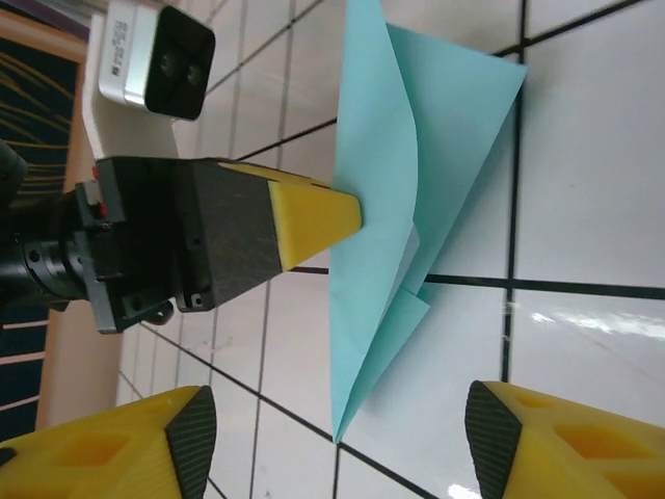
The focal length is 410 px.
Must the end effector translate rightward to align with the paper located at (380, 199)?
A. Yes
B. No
A. Yes
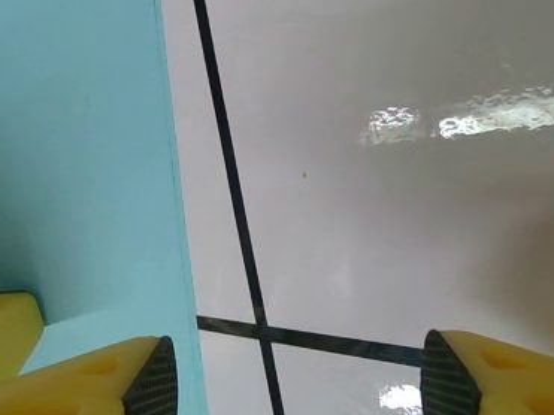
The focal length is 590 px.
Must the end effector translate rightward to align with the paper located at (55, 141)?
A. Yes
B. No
B. No
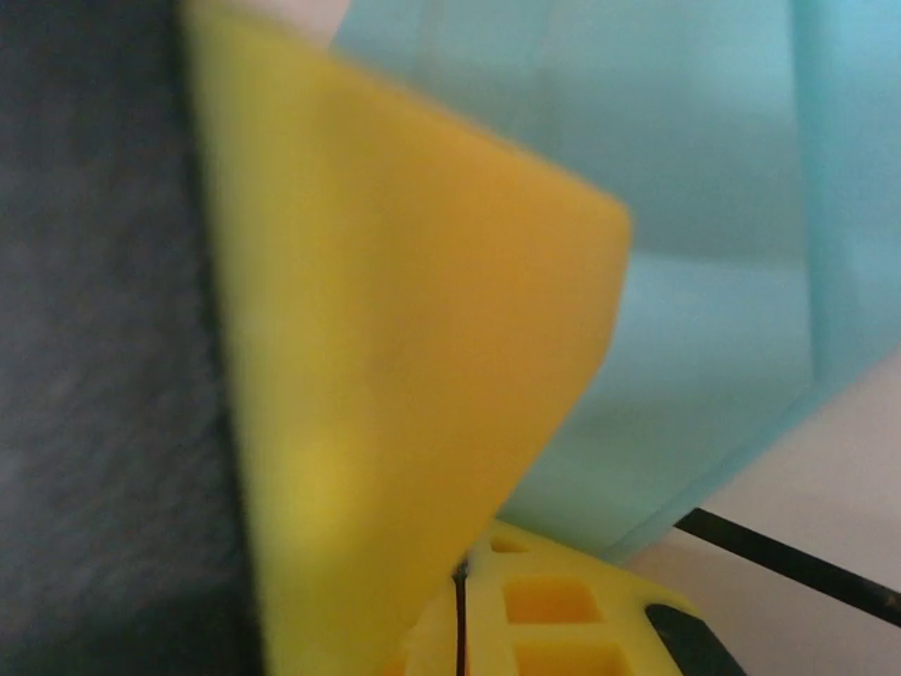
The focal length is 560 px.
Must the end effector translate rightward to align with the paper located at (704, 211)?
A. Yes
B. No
A. Yes
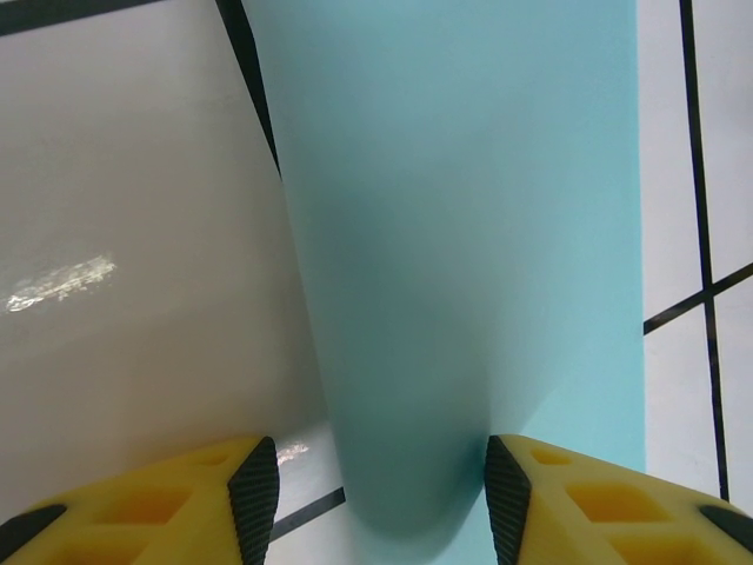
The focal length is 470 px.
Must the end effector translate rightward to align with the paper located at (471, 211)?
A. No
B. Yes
B. Yes
